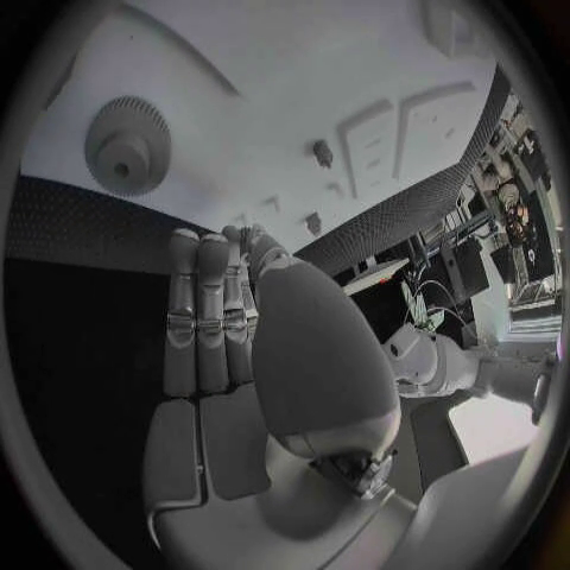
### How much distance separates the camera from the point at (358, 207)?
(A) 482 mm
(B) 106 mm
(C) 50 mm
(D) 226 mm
(D)

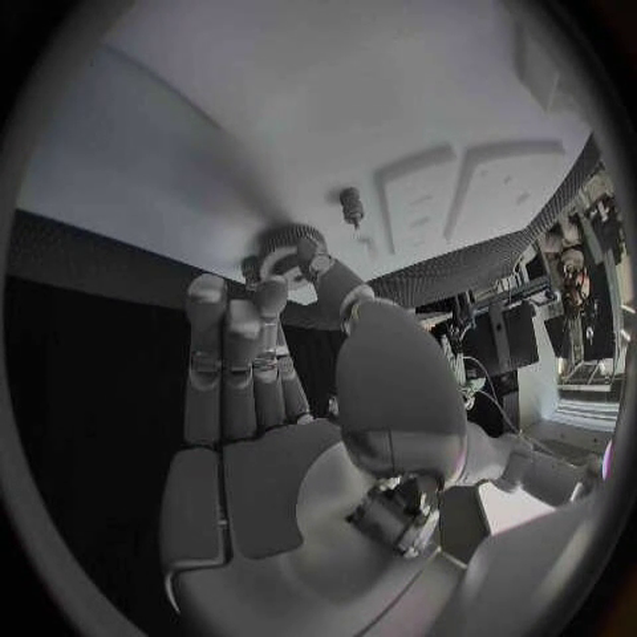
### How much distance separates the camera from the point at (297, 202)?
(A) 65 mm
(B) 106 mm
(B)

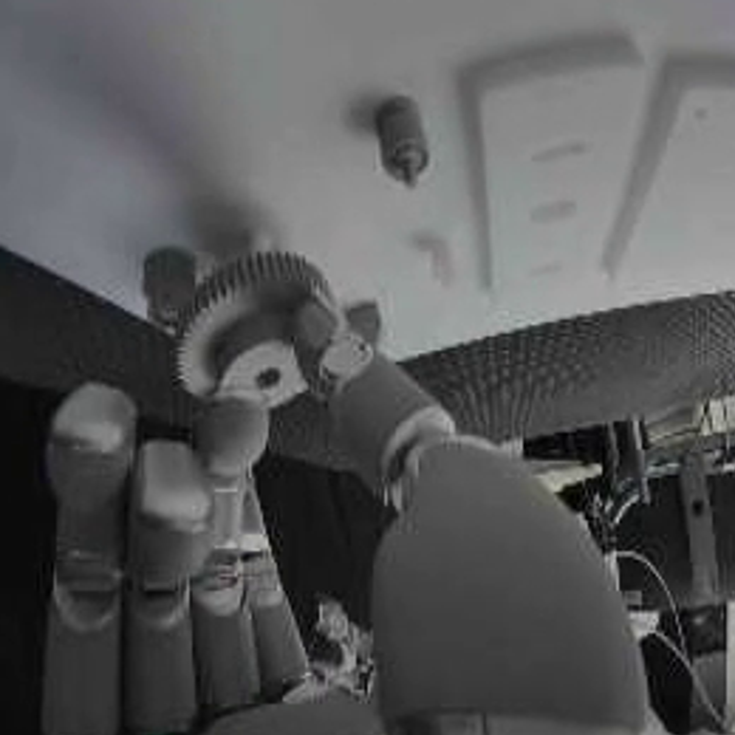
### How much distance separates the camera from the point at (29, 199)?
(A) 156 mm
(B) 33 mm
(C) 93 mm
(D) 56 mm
(C)

